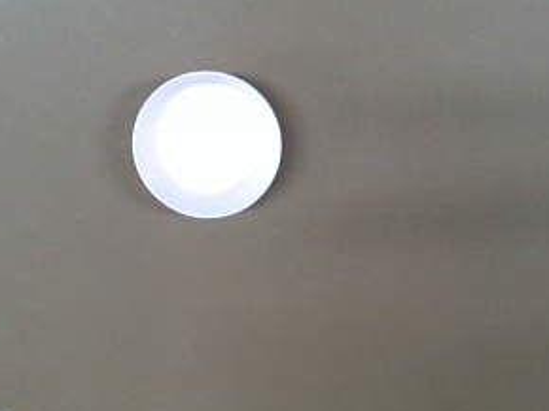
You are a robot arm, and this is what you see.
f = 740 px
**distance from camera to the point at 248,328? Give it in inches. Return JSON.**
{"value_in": 26.3}

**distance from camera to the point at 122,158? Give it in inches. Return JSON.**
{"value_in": 24.8}

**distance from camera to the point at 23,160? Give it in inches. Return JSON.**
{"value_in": 24.7}

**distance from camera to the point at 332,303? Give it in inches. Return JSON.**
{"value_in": 26.2}

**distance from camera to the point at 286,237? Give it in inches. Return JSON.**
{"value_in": 25.6}

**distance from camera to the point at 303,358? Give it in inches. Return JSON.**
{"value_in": 26.7}

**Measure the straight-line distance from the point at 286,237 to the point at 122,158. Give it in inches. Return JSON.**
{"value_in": 6.3}

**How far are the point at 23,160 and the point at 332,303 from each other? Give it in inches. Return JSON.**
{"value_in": 11.7}

